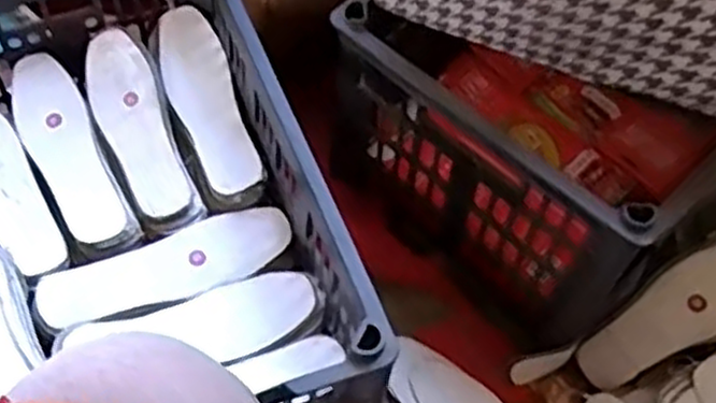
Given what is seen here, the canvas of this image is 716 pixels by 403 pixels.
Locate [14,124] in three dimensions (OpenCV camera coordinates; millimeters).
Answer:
(-347, -79, 812)

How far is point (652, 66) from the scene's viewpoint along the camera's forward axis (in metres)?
0.686

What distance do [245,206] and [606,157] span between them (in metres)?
0.414

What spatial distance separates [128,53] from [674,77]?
50.5cm

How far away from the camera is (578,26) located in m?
0.685

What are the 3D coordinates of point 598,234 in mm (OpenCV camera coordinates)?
(194, 29, 698)

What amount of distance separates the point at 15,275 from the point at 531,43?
0.491m

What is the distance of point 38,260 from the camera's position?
0.752m

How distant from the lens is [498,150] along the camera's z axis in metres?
0.732

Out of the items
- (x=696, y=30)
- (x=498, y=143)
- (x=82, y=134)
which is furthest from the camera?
(x=82, y=134)

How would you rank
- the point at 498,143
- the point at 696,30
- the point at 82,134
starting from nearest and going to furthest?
the point at 696,30, the point at 498,143, the point at 82,134

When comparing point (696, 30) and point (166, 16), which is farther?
point (166, 16)

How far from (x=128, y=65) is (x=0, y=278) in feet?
0.861

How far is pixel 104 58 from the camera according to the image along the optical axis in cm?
84.0

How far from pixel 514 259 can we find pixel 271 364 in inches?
10.93

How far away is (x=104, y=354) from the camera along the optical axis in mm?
364

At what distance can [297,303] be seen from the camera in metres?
0.701

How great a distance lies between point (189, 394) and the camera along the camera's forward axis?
0.371 meters

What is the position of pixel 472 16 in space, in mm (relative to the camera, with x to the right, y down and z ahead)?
(94, -154, 729)

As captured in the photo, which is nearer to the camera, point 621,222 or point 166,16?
point 621,222

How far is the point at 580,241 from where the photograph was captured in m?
0.730

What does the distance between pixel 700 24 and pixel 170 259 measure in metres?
0.464

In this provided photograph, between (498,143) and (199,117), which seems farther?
(199,117)
